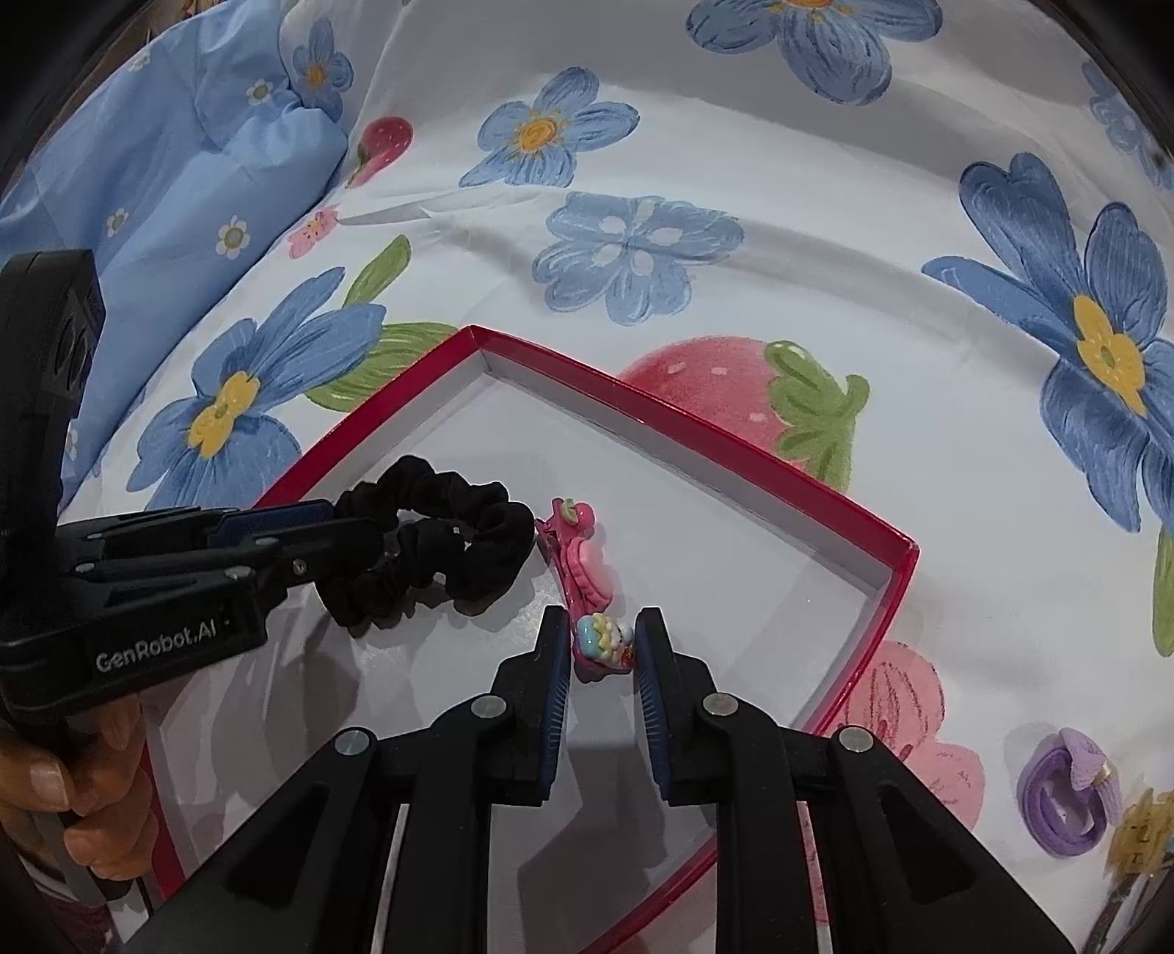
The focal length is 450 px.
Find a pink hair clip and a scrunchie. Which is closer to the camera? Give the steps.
Pink hair clip: at (601, 641), depth ≈ 11.7 cm
Scrunchie: at (483, 568), depth ≈ 13.8 cm
Compare the depths: 11.7 < 13.8
Answer: pink hair clip
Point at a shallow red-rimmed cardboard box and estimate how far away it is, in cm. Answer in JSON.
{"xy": [772, 577], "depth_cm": 13.0}
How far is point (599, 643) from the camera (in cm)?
11.7
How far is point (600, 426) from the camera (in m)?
0.17
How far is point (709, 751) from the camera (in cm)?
7.0
